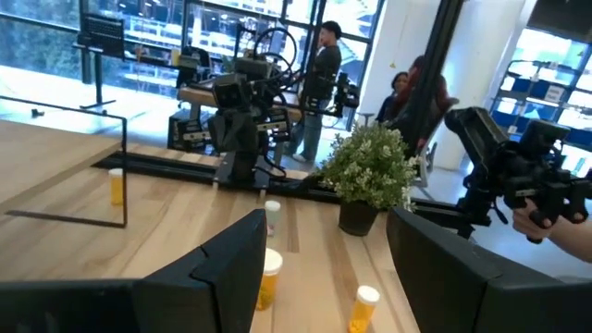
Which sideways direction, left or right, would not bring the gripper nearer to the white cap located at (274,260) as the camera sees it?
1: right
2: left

1

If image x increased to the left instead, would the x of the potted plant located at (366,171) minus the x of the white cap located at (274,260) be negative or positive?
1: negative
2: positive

1

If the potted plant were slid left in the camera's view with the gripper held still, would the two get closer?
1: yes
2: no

1

